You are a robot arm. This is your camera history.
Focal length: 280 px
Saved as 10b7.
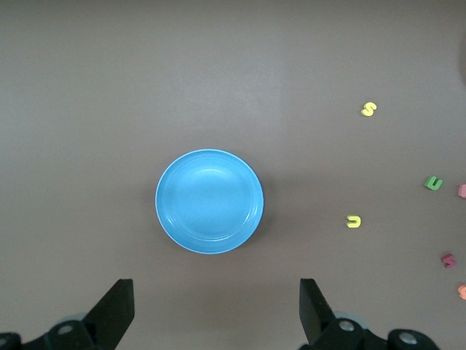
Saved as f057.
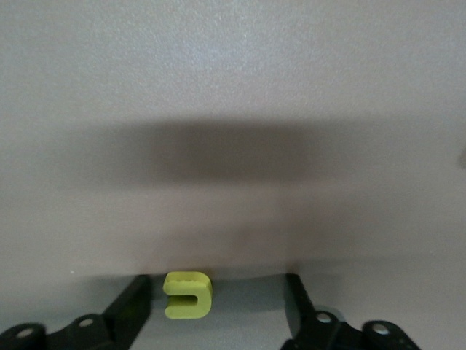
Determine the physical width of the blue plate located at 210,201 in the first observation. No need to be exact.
8 inches
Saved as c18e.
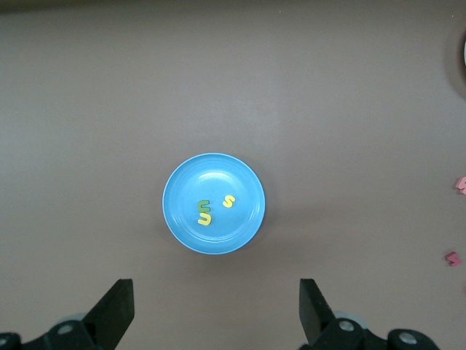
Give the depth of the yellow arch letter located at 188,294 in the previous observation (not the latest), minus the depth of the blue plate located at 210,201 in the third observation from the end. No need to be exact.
-15 inches
